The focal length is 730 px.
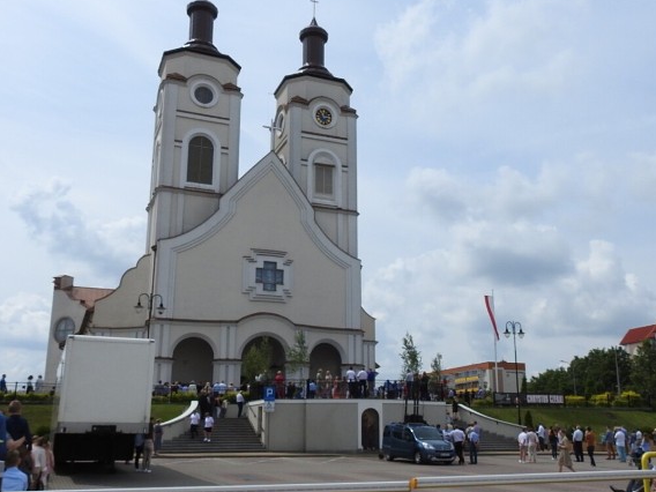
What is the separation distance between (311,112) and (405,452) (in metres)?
32.6

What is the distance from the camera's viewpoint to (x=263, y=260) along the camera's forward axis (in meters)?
49.1

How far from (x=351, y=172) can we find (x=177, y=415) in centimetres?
2526

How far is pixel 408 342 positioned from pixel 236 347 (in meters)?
12.8

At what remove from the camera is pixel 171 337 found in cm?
4494

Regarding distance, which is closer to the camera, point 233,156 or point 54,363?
point 233,156

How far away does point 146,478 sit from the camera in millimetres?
19988

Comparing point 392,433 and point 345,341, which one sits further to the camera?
point 345,341

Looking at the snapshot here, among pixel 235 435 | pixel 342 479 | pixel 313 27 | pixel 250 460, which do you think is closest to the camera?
pixel 342 479

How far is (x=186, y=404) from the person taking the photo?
39584mm

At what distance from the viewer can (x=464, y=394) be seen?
155 ft

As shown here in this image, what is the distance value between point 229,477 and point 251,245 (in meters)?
29.2

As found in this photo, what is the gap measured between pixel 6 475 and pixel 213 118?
46.7m

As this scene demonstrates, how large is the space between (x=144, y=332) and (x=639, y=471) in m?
43.3

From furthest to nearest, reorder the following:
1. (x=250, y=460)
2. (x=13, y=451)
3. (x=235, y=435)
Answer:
(x=235, y=435)
(x=250, y=460)
(x=13, y=451)

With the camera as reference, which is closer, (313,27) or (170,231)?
(170,231)

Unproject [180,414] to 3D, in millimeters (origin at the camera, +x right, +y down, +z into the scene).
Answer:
(-7397, 8466, 36947)

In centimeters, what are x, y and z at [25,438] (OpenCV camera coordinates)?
(-493, 314, 1210)

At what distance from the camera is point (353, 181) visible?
5546 centimetres

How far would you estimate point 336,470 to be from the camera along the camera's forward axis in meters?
23.7

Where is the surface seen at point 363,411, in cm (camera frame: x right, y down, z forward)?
(174, 811, 3551)

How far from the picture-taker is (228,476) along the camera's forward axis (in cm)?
2111

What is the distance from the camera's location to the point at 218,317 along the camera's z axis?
46645 millimetres
